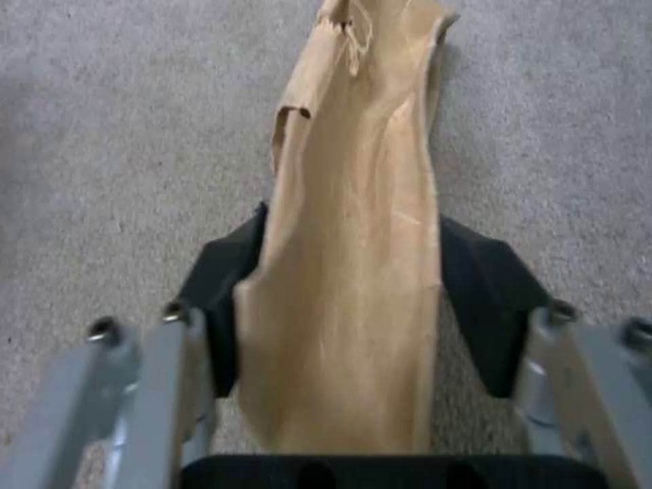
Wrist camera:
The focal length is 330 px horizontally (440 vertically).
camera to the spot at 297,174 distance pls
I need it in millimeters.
About 121 millimeters.

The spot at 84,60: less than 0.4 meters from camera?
Yes.

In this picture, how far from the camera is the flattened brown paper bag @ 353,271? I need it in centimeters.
About 13.4 centimeters.

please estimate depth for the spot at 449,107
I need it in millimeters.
About 201 millimeters.

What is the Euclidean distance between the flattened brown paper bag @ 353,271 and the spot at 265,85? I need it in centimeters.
About 12.6 centimeters.

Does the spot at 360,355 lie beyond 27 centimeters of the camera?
No.

